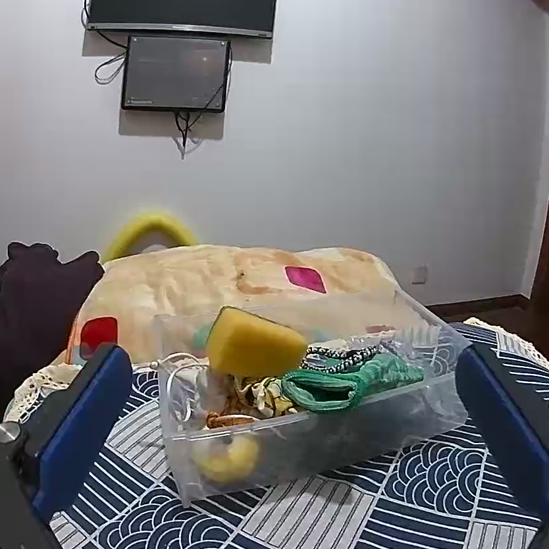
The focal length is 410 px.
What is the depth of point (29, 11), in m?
1.18
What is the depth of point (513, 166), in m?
2.07
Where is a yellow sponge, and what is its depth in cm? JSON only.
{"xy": [245, 344], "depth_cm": 25.5}
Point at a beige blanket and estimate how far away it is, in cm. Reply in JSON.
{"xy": [197, 279], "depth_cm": 80.8}
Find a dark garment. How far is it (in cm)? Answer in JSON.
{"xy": [32, 300], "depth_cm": 64.5}
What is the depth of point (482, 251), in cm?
214.2
